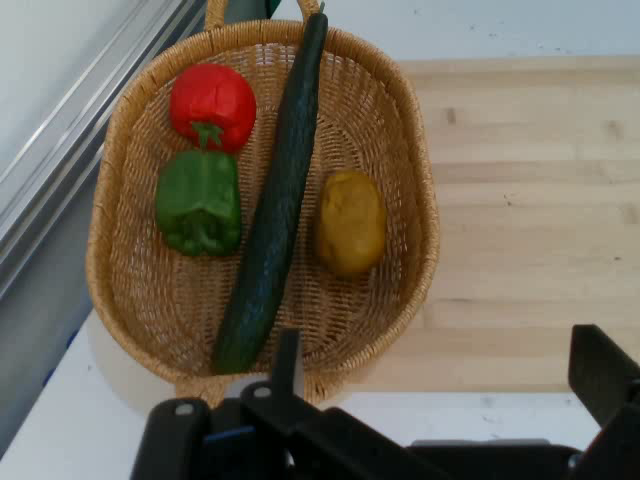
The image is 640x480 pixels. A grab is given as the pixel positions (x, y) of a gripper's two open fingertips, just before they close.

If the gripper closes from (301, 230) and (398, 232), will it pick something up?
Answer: Yes

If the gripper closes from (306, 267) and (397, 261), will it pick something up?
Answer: Yes

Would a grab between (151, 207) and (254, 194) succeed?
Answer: Yes

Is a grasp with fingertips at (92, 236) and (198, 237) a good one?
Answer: No

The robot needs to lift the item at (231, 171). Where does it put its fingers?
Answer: [[151, 206], [255, 199]]

